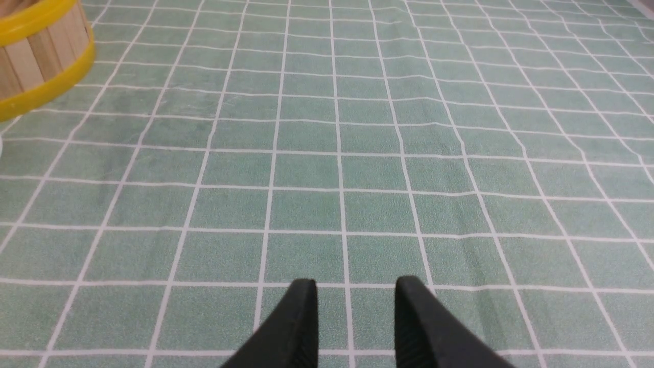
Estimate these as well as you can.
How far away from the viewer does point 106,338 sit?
Around 227 millimetres.
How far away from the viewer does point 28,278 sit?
Around 248 millimetres.
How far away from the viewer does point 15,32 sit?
Around 321 millimetres.
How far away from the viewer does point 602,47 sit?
Around 526 millimetres.
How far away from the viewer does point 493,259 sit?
Around 283 millimetres.
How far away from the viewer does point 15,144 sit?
Around 324 millimetres.
